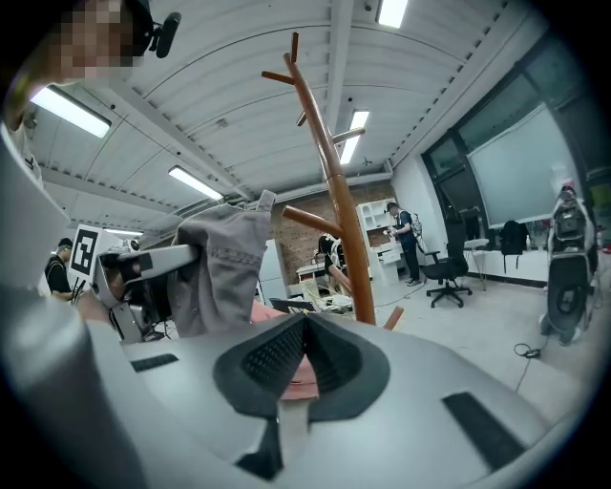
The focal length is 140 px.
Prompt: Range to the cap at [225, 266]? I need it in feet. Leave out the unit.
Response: 0.4

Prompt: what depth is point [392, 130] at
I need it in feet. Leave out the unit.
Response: 6.3

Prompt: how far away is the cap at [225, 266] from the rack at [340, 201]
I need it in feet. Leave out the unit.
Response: 0.6

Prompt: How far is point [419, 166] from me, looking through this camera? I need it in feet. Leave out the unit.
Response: 7.5

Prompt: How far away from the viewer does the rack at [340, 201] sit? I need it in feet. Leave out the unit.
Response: 0.7

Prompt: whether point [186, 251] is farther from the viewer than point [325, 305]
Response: No.

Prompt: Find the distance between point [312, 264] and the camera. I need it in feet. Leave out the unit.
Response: 10.6

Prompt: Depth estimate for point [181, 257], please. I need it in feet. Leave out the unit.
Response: 0.5

